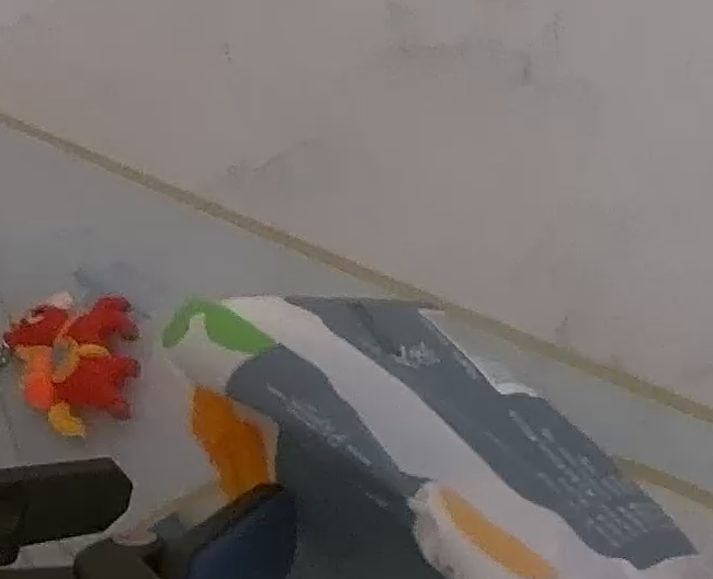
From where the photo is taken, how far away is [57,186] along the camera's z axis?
0.28m

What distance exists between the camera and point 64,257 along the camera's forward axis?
0.849ft

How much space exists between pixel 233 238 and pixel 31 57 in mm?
164

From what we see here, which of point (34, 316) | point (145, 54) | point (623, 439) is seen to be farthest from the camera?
point (145, 54)

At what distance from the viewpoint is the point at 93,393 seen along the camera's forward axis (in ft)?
0.69

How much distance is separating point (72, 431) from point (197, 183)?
0.301 feet

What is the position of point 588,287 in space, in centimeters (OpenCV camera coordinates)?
(6.1, -0.1, 21.0)

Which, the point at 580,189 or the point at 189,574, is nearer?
the point at 189,574

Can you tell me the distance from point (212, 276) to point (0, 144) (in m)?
0.13

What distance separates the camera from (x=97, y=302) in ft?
0.76

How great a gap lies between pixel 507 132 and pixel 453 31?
0.06m

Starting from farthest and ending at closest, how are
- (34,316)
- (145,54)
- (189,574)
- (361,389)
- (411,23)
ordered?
(145,54)
(411,23)
(34,316)
(361,389)
(189,574)

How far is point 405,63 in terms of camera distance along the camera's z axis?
0.897ft

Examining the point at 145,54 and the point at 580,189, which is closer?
the point at 580,189

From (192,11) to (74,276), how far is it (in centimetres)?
13.0

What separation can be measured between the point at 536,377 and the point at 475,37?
134mm

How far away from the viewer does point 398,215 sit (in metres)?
0.24

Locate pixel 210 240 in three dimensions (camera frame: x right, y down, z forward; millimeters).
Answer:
(-45, -15, 248)

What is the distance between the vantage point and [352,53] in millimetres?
283

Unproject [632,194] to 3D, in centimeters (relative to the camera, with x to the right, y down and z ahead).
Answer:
(7.8, -2.8, 22.3)

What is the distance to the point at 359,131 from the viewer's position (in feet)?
0.85

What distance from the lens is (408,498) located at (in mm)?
110

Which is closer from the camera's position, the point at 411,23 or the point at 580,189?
the point at 580,189
